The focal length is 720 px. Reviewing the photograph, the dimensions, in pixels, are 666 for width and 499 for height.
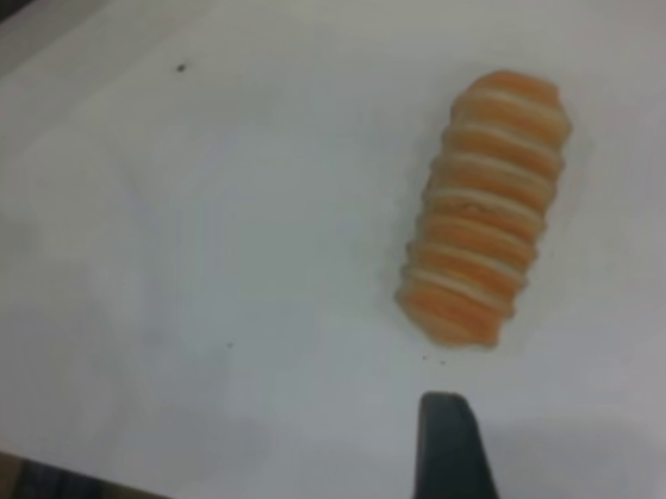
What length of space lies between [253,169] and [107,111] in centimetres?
10.3

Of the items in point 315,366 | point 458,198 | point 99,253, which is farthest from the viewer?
point 99,253

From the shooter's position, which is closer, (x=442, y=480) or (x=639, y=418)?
(x=442, y=480)

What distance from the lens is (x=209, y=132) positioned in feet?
1.44

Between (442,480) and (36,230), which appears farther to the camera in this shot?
(36,230)

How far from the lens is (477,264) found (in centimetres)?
35.2

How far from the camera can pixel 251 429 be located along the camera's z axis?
0.39 m

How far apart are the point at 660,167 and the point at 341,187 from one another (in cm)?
17.2

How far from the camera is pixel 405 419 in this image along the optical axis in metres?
0.38

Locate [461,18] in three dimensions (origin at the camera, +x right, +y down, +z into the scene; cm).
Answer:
(7.6, -13.7, 43.8)

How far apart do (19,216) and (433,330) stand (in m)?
0.26

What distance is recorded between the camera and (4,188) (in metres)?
0.45

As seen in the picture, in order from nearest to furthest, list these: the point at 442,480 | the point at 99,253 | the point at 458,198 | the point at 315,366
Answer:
1. the point at 442,480
2. the point at 458,198
3. the point at 315,366
4. the point at 99,253

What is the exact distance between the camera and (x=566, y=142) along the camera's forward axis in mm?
410

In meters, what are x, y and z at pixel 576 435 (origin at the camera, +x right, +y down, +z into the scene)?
(0.122, 0.094, 0.370)

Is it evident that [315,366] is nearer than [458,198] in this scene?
No

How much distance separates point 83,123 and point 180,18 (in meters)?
0.09

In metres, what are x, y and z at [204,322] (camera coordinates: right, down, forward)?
(-0.073, 0.041, 0.407)

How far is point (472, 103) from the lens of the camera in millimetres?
384

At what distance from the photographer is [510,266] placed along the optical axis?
1.169 ft

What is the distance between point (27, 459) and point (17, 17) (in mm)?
284

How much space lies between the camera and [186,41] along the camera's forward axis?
457 mm

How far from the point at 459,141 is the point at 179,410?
209 millimetres
